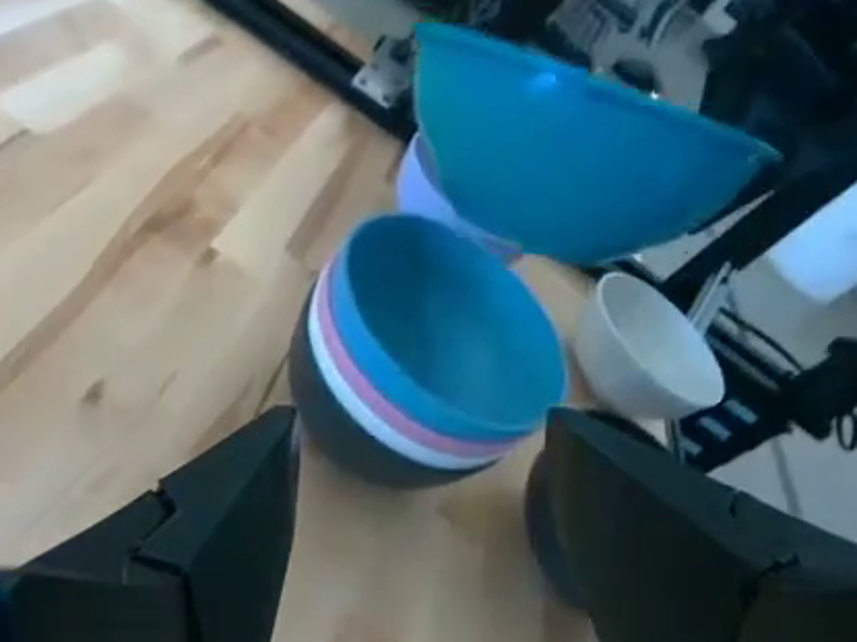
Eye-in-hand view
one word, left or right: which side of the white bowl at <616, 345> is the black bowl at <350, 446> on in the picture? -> Left
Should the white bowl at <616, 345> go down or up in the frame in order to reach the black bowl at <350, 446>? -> Down
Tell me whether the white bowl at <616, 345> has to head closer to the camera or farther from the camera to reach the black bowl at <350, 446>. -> Closer
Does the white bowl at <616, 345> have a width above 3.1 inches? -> Yes
